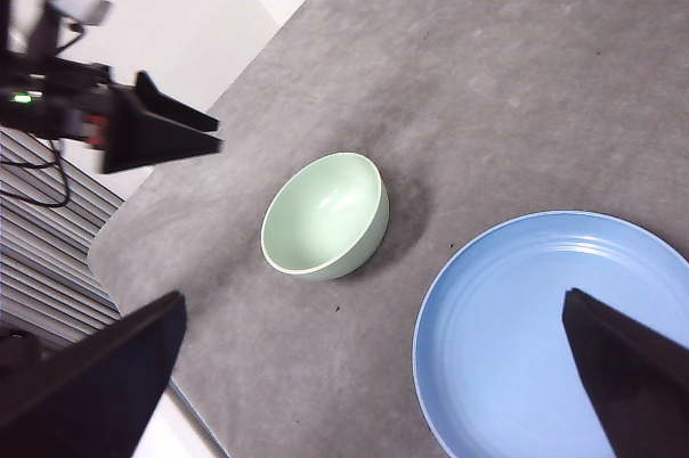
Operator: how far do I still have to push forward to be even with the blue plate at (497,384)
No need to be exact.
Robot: approx. 18 cm
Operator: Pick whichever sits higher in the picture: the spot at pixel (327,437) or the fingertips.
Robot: the fingertips
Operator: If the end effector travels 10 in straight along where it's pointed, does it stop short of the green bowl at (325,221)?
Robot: yep
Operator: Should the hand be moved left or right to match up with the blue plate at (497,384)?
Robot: right
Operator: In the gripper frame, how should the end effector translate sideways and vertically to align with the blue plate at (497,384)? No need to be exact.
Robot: right: 9 cm; down: 19 cm
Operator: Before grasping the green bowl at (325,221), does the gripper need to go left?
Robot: yep
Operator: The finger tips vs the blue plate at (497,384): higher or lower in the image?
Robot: higher
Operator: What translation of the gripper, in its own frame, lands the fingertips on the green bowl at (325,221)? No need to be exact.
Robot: left: 5 cm; down: 17 cm; forward: 39 cm
